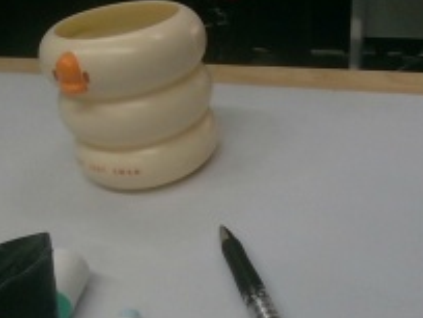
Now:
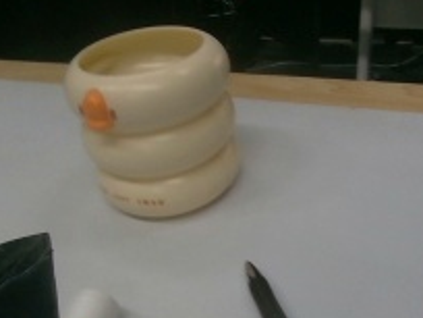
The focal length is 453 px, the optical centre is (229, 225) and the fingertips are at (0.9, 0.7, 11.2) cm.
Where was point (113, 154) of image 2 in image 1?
[87, 121]
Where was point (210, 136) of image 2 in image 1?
[186, 105]
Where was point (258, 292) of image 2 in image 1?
[230, 252]
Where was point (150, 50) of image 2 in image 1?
[128, 24]
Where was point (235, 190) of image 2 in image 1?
[213, 164]
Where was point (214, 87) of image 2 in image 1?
[190, 55]
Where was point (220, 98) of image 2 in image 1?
[197, 68]
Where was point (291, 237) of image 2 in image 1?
[268, 207]
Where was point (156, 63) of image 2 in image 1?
[131, 30]
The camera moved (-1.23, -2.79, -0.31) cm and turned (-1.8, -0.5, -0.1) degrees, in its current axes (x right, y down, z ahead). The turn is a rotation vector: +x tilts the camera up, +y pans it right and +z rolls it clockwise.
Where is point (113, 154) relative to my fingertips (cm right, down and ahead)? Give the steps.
Same point in image 1: (87, 121)
Lens distortion: small
With the camera's turn undone = (87, 121) rotated by (1.8, 0.5, 0.1) degrees = (90, 106)
Shift in y = 106 - 154 = -48 px
Pixels from centre = 106 - 225 = -119 px
Depth = (focal length · move down - pixels from centre · move ahead) / shift = (453 · (-2.79) - (-119) · (-0.31)) / (-48) = (-1263.87 - 36.89) / (-48) = -1300.76 / (-48) = 27.1 cm
Right of the camera = (x - centre x) · depth / focal length = (113 - 229) · 27.1 / 453 = -6.9 cm
Down from the camera = (y - centre y) · depth / focal length = (154 - 225) · 27.1 / 453 = -4.2 cm
Offset = (right, down, depth) - fingertips = (-6.9, -4.2, 27.1) - (0.9, 0.7, 11.2) = (-7.8, -4.9, 15.9) cm
Between the fingers? no
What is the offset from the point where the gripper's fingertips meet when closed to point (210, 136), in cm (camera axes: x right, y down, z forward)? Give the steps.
Same point in image 1: (186, 105)
Lens distortion: small
With the camera's turn undone = (186, 105) rotated by (1.8, 0.5, 0.1) degrees = (190, 90)
Shift in y = 90 - 136 = -46 px
Pixels from centre = 90 - 225 = -135 px
Depth = (focal length · move down - pixels from centre · move ahead) / shift = (453 · (-2.79) - (-135) · (-0.31)) / (-46) = (-1263.87 - 41.85) / (-46) = -1305.72 / (-46) = 28.4 cm
Right of the camera = (x - centre x) · depth / focal length = (210 - 229) · 28.4 / 453 = -1.2 cm
Down from the camera = (y - centre y) · depth / focal length = (136 - 225) · 28.4 / 453 = -5.6 cm
Offset = (right, down, depth) - fingertips = (-1.2, -5.6, 28.4) - (0.9, 0.7, 11.2) = (-2.1, -6.3, 17.2) cm
Between the fingers? no
